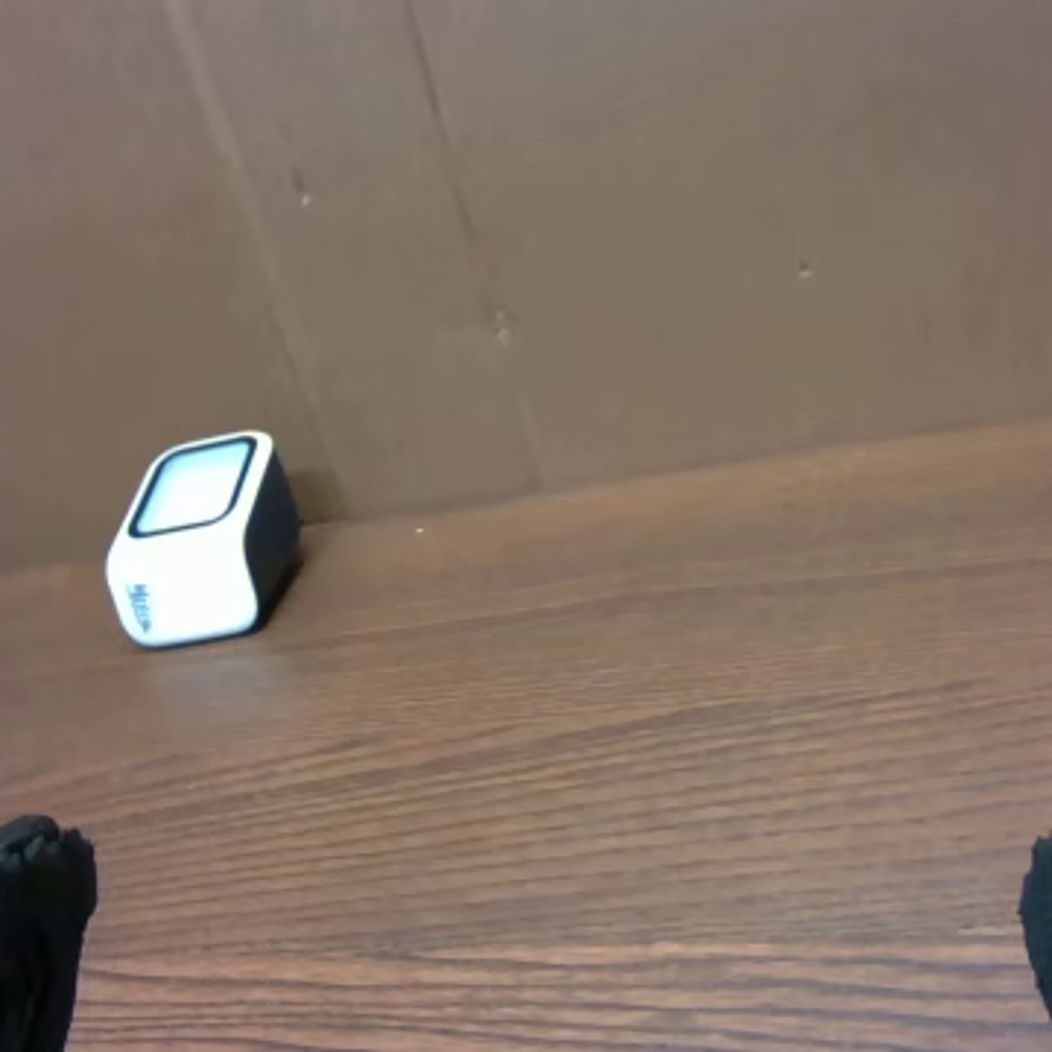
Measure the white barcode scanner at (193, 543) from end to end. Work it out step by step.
Real size ~ 11.9 cm
Endpoints: (107, 565), (297, 517)
Apparent size = sqrt((297 - 107)**2 + (565 - 517)**2) = 196 px
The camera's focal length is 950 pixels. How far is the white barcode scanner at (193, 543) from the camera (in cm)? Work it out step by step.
Distance from the camera = focal length * real size / apparent size = 950 * 11.9 / 196 = 57.7 cm
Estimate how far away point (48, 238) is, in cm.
63.8
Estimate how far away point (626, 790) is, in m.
0.373
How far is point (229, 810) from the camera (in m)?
0.419
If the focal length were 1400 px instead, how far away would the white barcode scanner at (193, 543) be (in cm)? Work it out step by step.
Distance from the camera = focal length * real size / apparent size = 1400 * 11.9 / 196 = 85.0 cm
